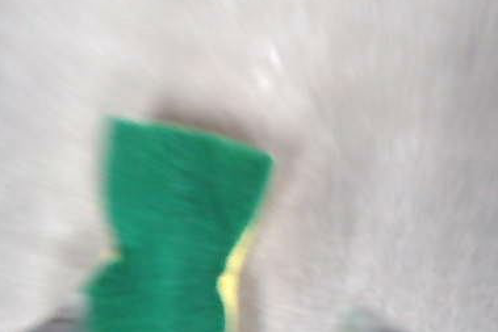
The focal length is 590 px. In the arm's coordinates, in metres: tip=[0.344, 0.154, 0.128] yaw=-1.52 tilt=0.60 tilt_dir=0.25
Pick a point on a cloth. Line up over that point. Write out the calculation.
Cloth: pixel (172, 256)
Going straight down, the gripper lands at: (251, 321)
Offset right in the picture ≈ -0.026 m
Offset up in the picture ≈ 0.022 m
Picture right, in the arm's axes = (cos(yaw), sin(yaw)) = (cos(-1.52), sin(-1.52)) = (0.051, -0.999)
Picture up, in the arm's axes = (-sin(yaw), cos(yaw)) = (0.999, 0.051)
Move = offset right * picture right + offset up * picture up = -0.026 * (0.051, -0.999) + 0.022 * (0.999, 0.051) = (0.021, 0.027) m
New position = tip + move = (0.344, 0.154) + (0.021, 0.027) = (0.365, 0.181) m
Distance to move = sqrt(0.021^2 + 0.027^2) = 0.034 m
Already lined up (within 0.02 m)? 0.034 >= 0.02, so no
